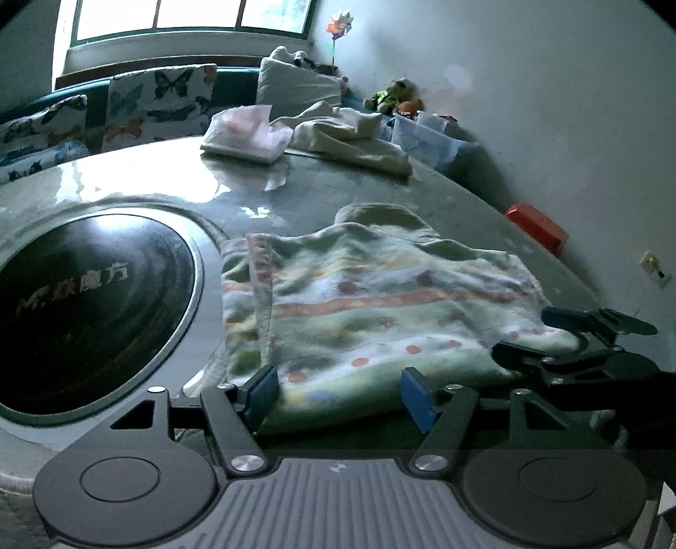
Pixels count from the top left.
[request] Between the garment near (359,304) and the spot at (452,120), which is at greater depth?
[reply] spot at (452,120)
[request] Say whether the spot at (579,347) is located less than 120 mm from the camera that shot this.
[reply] no
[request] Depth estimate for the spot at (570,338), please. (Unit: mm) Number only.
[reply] 241
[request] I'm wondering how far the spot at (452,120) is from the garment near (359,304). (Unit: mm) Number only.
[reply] 1615
